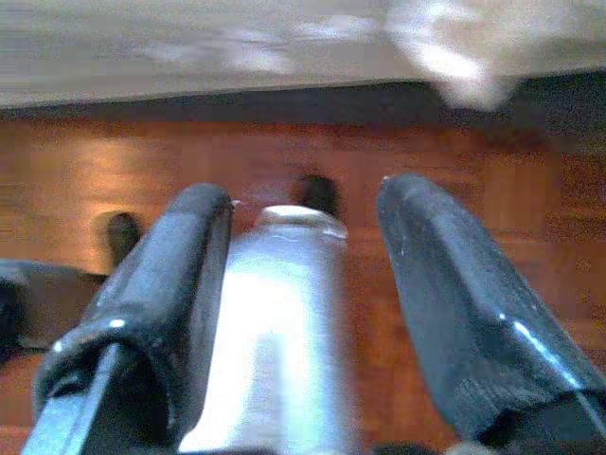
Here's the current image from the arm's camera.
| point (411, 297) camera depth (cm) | 8.1 |
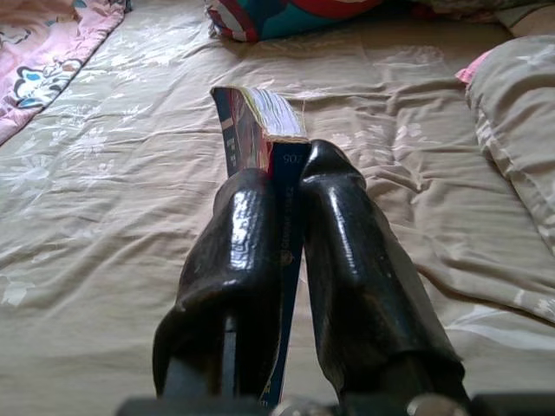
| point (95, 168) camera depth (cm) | 56.9 |
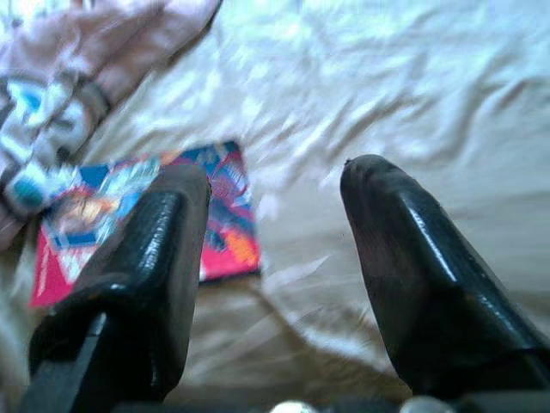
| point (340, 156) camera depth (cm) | 38.6 |
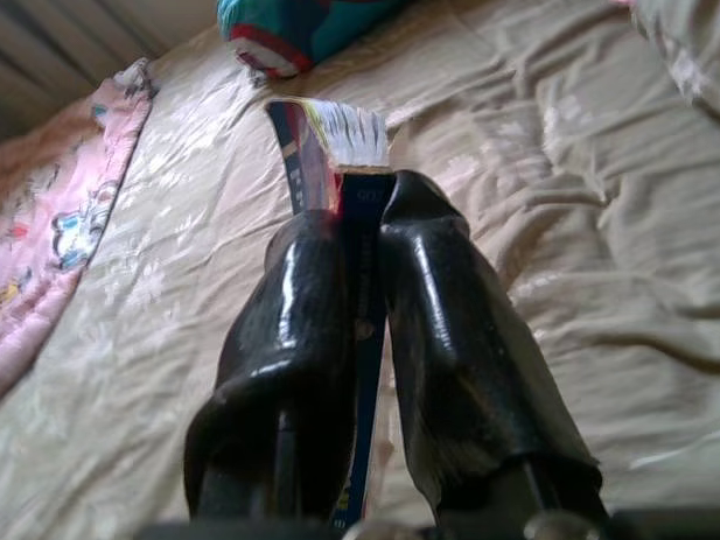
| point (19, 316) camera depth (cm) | 69.8 |
